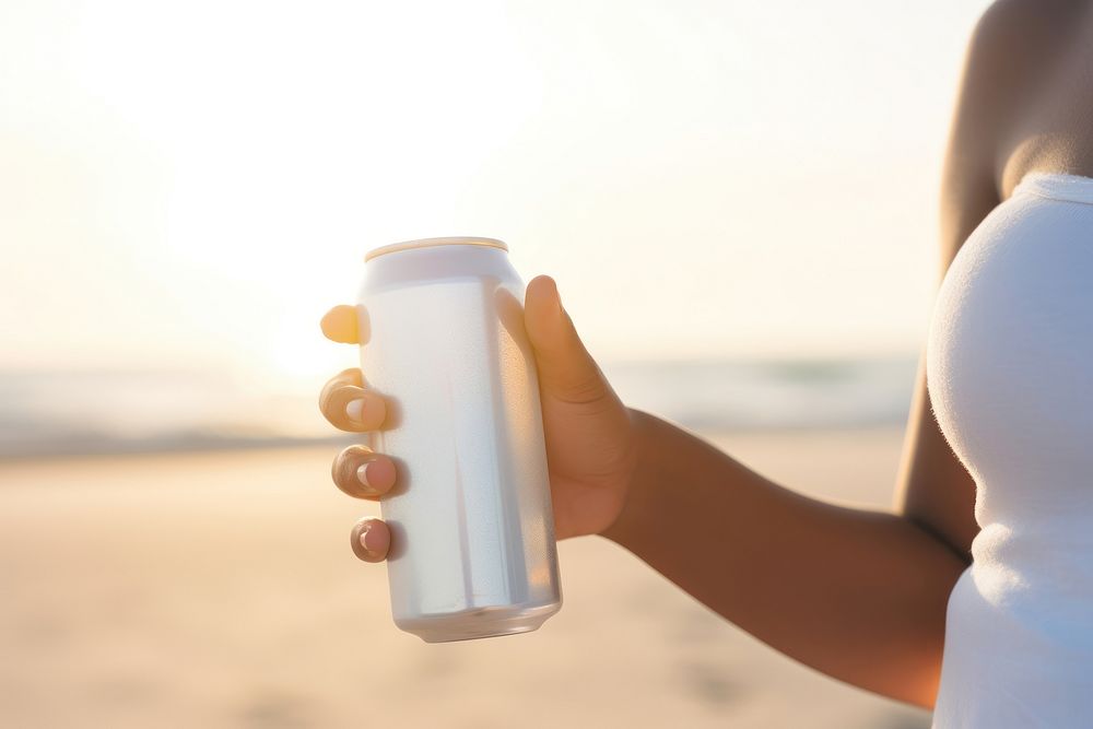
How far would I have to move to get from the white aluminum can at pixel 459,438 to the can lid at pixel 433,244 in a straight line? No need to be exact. About 75 millimeters
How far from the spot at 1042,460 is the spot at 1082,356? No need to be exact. About 40 millimeters
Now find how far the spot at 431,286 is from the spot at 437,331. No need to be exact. About 17 millimeters
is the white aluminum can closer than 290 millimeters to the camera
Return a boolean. False
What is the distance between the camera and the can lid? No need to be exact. About 672 millimeters
